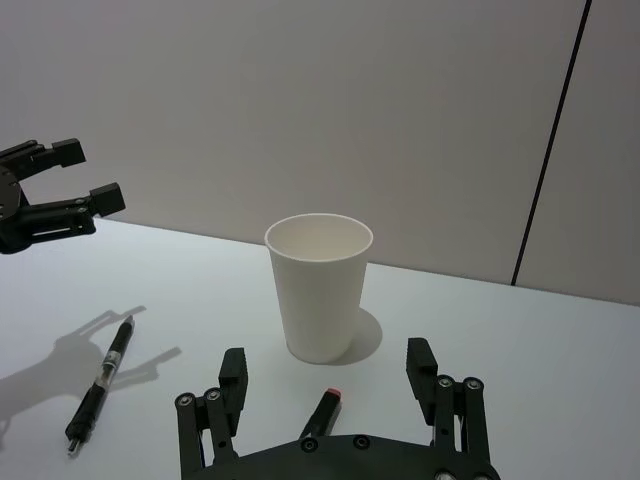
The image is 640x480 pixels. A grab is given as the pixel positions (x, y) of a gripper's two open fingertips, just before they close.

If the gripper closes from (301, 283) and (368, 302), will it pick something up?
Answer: No

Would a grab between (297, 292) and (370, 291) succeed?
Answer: No

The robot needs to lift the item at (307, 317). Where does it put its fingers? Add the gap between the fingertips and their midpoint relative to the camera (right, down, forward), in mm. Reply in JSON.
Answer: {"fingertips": [[258, 279], [371, 288]], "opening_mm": 89, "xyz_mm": [-3, 34, 309]}

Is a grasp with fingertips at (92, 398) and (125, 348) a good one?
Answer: No

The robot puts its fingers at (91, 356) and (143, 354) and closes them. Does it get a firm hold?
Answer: Yes

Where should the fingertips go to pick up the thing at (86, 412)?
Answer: [[88, 376], [128, 373]]

